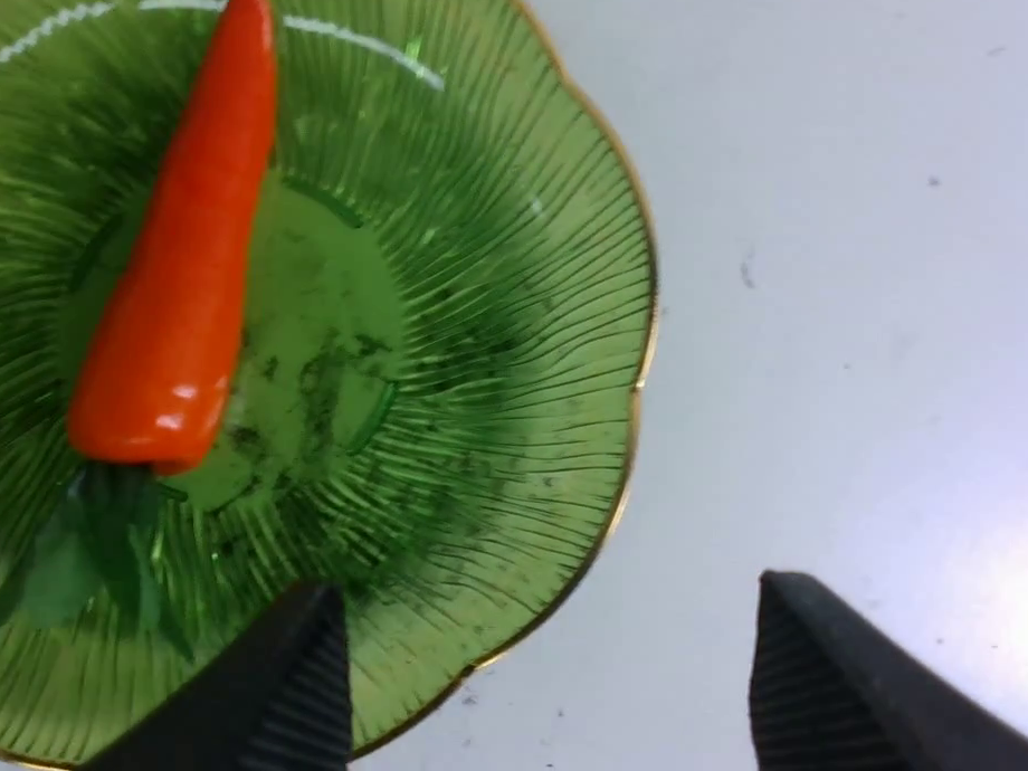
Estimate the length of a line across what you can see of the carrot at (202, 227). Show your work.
Physical size ≈ 13.4 cm
Endpoints: (129, 464), (270, 13)
Size in pixels = √((270 − 129)² + (464 − 13)²) = 473 px
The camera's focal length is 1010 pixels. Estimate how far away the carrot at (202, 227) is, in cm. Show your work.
Distance = focal length × physical size ÷ size in pixels = 1010 × 13.4 ÷ 473 = 28.6 cm
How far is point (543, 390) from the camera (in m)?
0.319
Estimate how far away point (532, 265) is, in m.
0.321
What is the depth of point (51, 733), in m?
0.271
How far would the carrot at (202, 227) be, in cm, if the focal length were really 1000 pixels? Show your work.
Distance = focal length × physical size ÷ size in pixels = 1000 × 13.4 ÷ 473 = 28.3 cm
